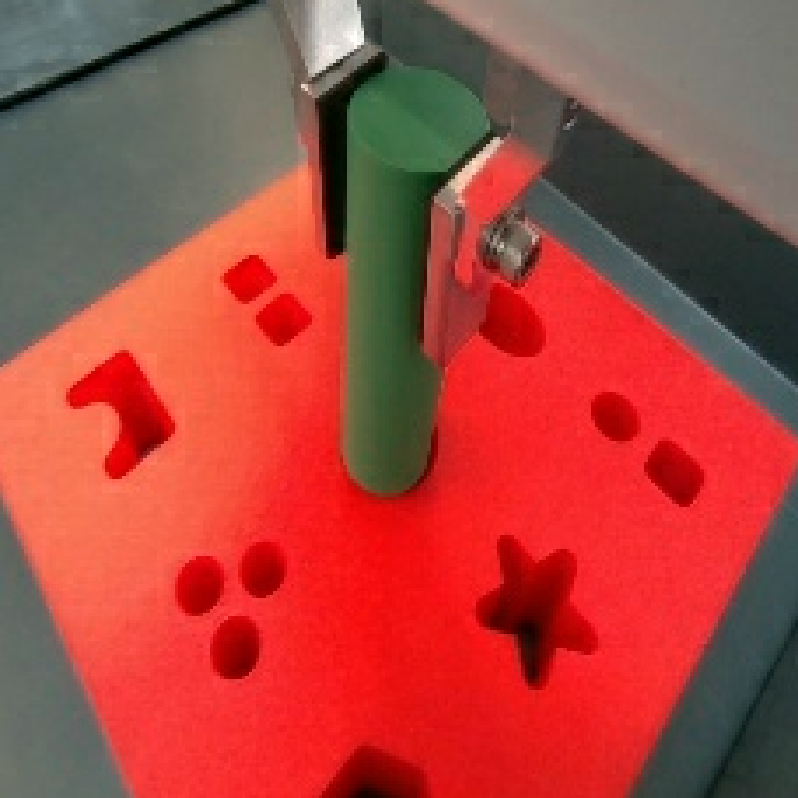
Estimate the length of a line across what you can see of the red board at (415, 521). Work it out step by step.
Actual size ≈ 23.1 cm
Opposite edges: (105, 728), (676, 347)
Size in pixels = √((676 - 105)² + (728 - 347)²) = 686 px
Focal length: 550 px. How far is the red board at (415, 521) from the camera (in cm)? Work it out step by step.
Distance from the camera = focal length · actual size / size in pixels = 550 · 23.1 / 686 = 18.5 cm
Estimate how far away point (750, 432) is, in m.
0.21
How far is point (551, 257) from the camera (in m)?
0.25
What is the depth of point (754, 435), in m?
0.21
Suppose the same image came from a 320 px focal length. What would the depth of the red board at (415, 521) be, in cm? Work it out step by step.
Distance from the camera = focal length · actual size / size in pixels = 320 · 23.1 / 686 = 10.8 cm
